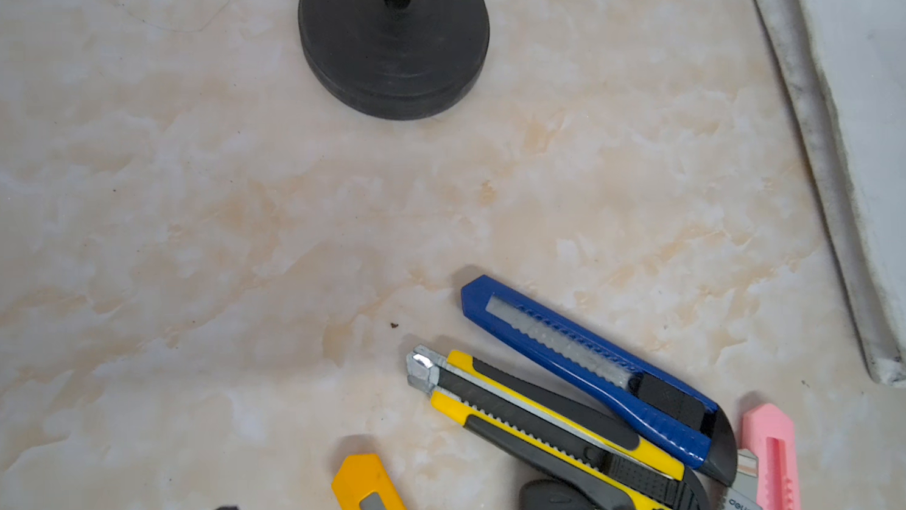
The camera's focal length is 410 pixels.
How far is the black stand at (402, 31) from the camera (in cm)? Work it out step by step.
True size ≈ 10.6 cm
Edge pixels: (299, 31), (488, 31)
Size in the image = 488 - 299 = 189 px
Depth = focal length × true size / size in the image = 410 × 10.6 / 189 = 23.0 cm
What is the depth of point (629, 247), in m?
0.234
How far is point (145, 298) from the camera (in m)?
0.198
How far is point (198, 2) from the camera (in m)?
0.236
